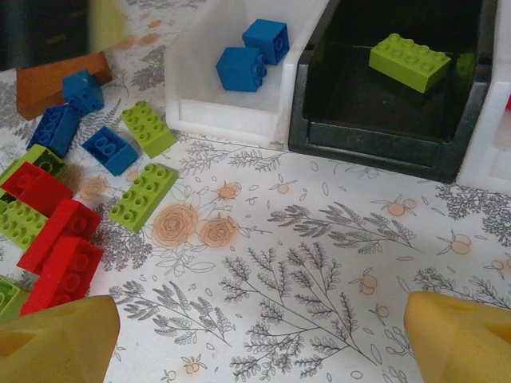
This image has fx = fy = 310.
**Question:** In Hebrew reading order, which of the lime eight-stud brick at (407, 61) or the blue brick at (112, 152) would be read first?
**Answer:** The lime eight-stud brick

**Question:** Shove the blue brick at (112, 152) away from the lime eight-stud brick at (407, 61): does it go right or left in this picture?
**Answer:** Left

